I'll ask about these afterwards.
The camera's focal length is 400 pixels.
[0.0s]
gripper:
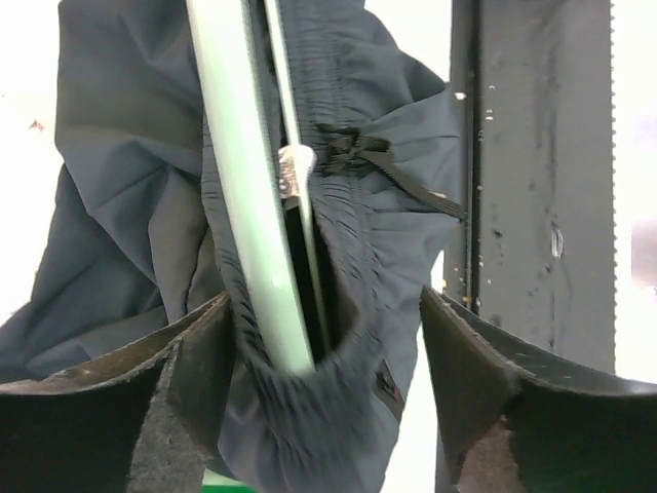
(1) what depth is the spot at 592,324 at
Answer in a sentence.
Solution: The depth at the spot at 592,324 is 12.6 inches.
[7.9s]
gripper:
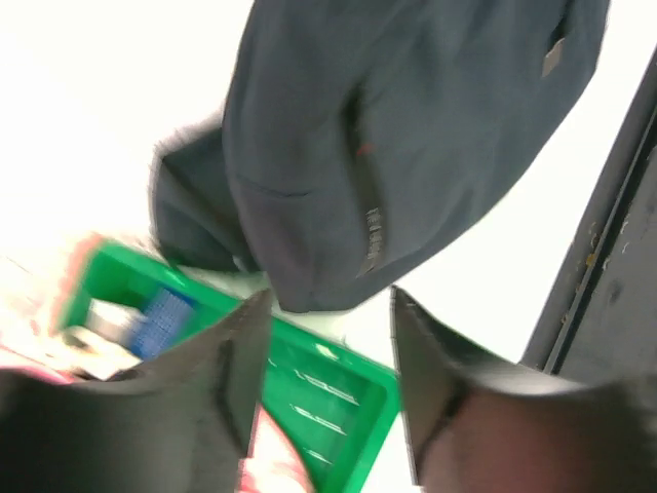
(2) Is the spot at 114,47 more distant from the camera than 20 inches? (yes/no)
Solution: no
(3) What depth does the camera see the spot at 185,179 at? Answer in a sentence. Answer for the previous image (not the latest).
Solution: The distance from the camera to the spot at 185,179 comes out to 10.3 inches.
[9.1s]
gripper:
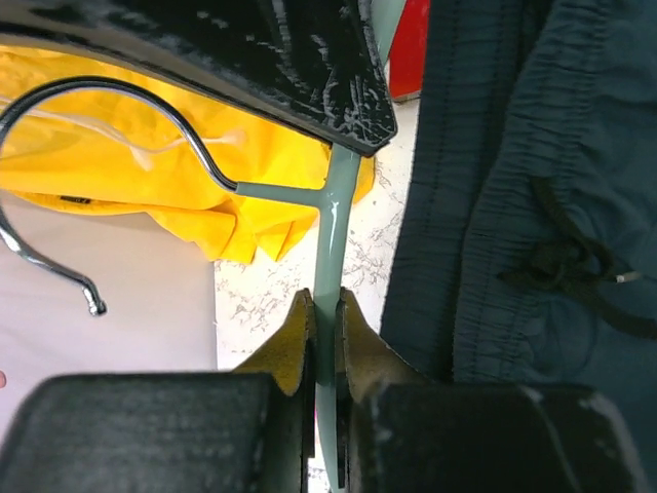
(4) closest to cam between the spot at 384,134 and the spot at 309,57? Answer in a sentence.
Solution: Between the spot at 384,134 and the spot at 309,57, the one more in the foreground is the spot at 309,57.
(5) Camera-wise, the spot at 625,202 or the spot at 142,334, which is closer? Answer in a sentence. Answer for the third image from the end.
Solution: Between the spot at 625,202 and the spot at 142,334, the one that comes first in depth is the spot at 142,334.
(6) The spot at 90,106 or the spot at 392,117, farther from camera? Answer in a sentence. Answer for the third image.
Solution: Seen from the camera, of the spot at 90,106 and the spot at 392,117 the further one is the spot at 90,106.
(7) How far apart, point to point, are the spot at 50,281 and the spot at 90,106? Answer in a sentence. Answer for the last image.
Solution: In the real scene, the spot at 50,281 and the spot at 90,106 are separated by 11.9 inches, point to point.
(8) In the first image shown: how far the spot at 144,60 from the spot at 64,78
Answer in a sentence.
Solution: A straight line from the spot at 144,60 to the spot at 64,78 would be 2.5 inches long.
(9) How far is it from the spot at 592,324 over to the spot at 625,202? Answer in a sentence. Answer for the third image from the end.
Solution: The distance from the spot at 592,324 to the spot at 625,202 is 4.1 inches.
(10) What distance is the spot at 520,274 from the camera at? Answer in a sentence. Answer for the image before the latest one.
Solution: The distance between the lens and the spot at 520,274 is 12.5 inches.
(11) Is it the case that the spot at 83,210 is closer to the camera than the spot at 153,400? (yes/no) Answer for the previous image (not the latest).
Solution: no
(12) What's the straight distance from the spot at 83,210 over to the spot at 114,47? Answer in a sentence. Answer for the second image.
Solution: distance from the spot at 83,210 to the spot at 114,47 is roughly 5.8 inches
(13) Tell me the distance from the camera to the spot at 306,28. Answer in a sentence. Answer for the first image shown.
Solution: The spot at 306,28 lies at roughly 10.6 inches from the camera.
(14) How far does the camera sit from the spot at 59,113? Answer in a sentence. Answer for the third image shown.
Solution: The spot at 59,113 is at a depth of 15.9 inches.
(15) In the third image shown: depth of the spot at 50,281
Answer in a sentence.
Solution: Measured from the camera, the spot at 50,281 is 22.8 inches away.
